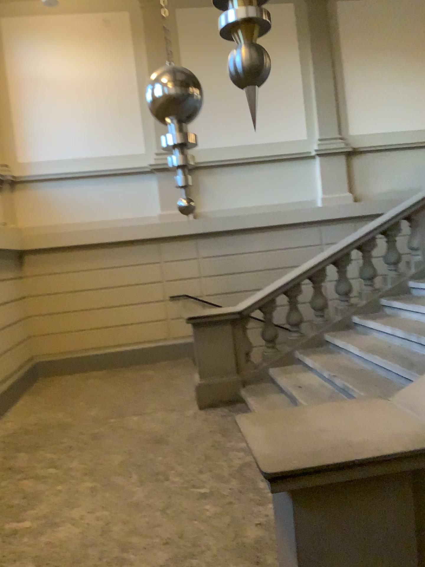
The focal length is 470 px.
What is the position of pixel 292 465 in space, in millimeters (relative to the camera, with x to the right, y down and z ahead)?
(234, 544, 1369)

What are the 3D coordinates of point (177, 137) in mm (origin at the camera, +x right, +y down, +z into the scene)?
(-343, -1393, 4707)

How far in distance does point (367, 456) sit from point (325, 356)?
3504 millimetres

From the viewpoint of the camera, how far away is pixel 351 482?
1476 millimetres

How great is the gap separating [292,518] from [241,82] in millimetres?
1431

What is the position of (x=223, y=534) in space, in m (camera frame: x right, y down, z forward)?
(0.07, 1.44, 2.66)

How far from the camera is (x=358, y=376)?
3.90m

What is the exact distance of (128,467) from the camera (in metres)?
3.66

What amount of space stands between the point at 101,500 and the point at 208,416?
1.58 meters

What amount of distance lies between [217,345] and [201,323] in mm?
283

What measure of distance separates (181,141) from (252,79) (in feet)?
10.6

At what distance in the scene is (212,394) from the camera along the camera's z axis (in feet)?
15.9

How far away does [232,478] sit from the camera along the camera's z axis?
3.29m

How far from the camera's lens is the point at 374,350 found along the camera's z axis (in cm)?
427

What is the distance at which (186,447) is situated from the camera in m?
3.91

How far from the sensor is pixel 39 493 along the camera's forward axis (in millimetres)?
3367

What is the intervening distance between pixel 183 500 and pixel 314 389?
159 cm

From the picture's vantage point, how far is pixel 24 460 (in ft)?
13.1
